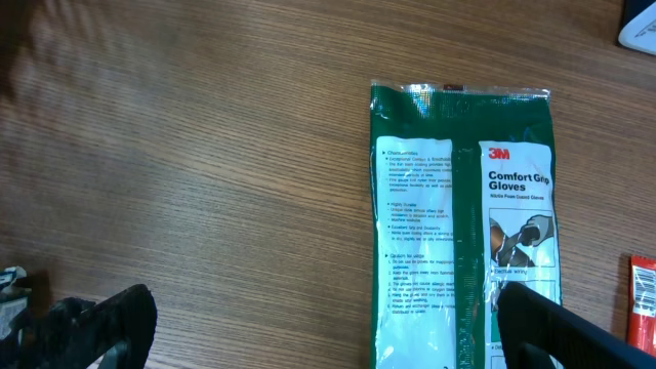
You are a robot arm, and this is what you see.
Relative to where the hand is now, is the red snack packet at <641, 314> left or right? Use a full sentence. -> For alignment with the red snack packet at <641, 314>, the direction of travel is right.
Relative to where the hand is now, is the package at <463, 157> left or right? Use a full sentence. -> For alignment with the package at <463, 157>, the direction of travel is right.
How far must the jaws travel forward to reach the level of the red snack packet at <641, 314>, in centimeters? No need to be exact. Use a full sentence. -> Projected onto the approach axis, the distance from the fingertips to the red snack packet at <641, 314> comes to 10 centimeters.
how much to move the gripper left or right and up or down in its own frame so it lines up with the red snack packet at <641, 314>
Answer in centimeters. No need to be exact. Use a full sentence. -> To line the gripper up with the red snack packet at <641, 314> in its own frame, it should move 22 centimeters to the right and 11 centimeters down.
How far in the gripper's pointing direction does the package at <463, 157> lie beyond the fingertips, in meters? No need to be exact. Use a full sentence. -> Looking down the gripper's axis, the fingertips are behind the package at <463, 157> by 0.14 meters.
